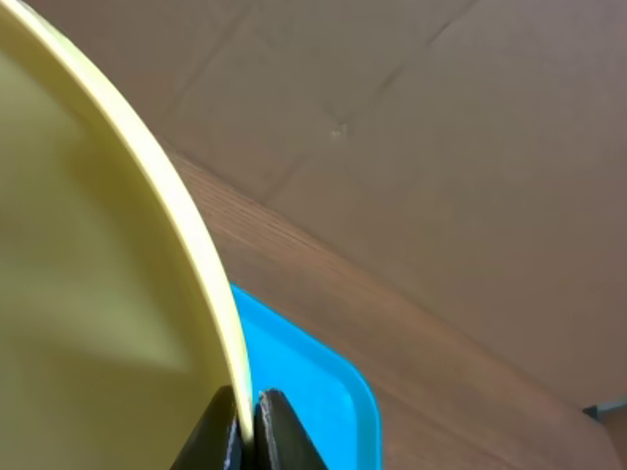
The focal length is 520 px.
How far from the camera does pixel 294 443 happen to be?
0.231 feet

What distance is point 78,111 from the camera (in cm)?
8.3

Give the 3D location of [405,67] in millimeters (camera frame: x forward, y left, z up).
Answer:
(488, -84, 155)

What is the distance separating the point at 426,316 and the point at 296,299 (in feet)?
0.778

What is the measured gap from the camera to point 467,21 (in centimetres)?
46.3

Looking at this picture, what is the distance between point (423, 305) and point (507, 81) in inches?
12.36

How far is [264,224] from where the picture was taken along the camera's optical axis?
55.5cm

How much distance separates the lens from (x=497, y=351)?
77.5cm

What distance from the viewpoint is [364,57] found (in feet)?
1.576

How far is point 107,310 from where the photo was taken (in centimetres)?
9.5

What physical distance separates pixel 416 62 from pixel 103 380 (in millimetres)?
449

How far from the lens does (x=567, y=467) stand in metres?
0.728

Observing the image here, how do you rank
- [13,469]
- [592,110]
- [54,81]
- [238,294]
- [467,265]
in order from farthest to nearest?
[467,265]
[592,110]
[238,294]
[13,469]
[54,81]

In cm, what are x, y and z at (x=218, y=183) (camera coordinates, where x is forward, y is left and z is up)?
(54.2, 10.2, 5.5)

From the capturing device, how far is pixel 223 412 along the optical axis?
0.262ft

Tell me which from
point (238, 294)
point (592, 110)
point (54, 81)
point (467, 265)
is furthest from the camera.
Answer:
point (467, 265)

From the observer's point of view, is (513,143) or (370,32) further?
(513,143)

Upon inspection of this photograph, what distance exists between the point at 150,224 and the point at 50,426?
5.7 centimetres

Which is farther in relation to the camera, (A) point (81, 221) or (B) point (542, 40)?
(B) point (542, 40)

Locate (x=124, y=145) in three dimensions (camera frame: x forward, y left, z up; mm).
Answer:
(82, 31, 15)

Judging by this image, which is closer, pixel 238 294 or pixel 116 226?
pixel 116 226

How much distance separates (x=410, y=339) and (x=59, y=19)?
50.9cm

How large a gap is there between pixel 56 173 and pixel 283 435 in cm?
6.0
